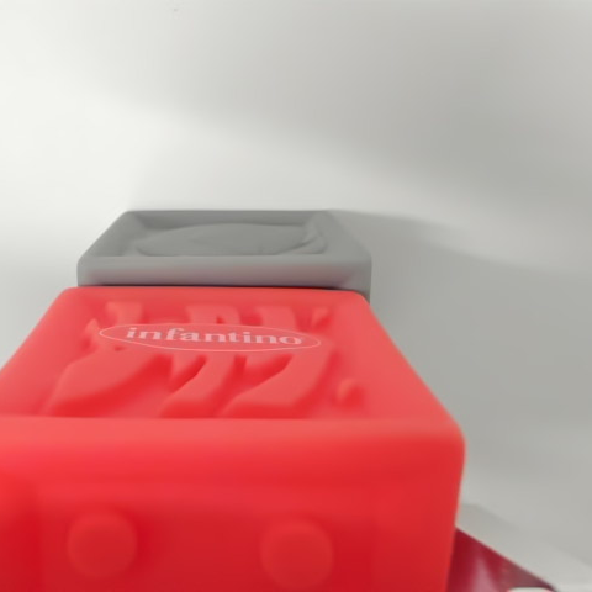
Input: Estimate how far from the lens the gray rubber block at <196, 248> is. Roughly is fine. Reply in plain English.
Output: The distance from the camera to the gray rubber block at <196, 248> is 13 centimetres.
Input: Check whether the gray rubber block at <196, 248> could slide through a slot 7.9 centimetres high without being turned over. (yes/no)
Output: yes
